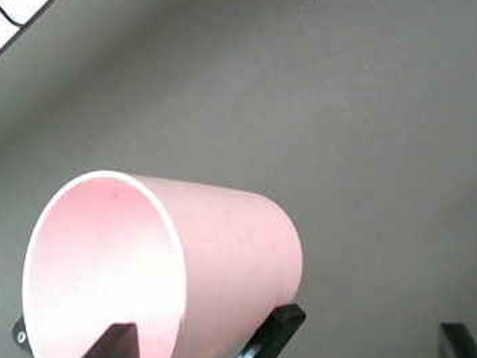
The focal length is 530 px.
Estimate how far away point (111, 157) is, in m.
0.68
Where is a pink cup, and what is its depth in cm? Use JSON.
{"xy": [187, 261], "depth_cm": 15.7}
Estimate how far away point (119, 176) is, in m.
0.18
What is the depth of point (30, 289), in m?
0.19
